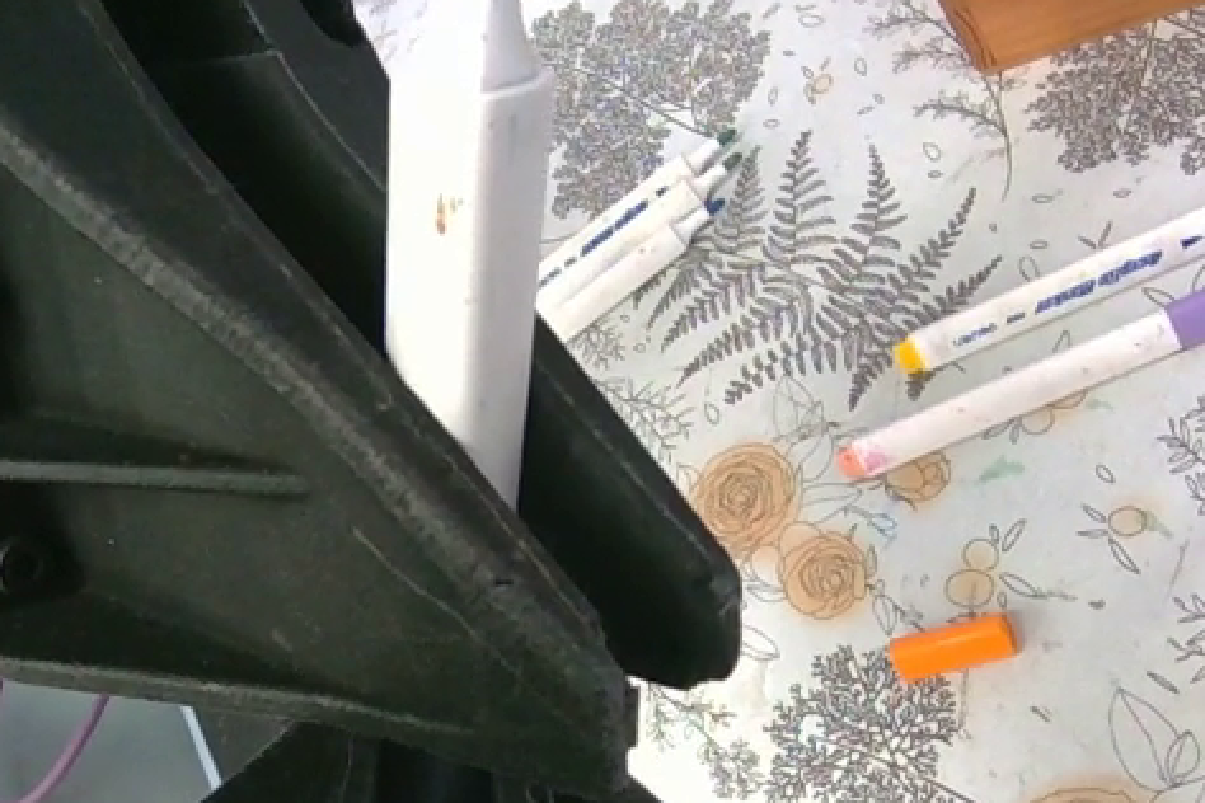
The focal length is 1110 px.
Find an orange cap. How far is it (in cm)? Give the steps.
Position in the image: (964, 644)
Edge pixels: (893, 663), (1014, 631)
Apparent span = √((1014 - 893)² + (663 - 631)²) = 125 px
Physical span ≈ 3.1 cm
Depth = focal length · physical span / apparent span = 1110 · 3.1 / 125 = 27.5 cm
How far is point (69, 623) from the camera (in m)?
0.12
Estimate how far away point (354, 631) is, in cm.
9.9
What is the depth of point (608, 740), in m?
0.09
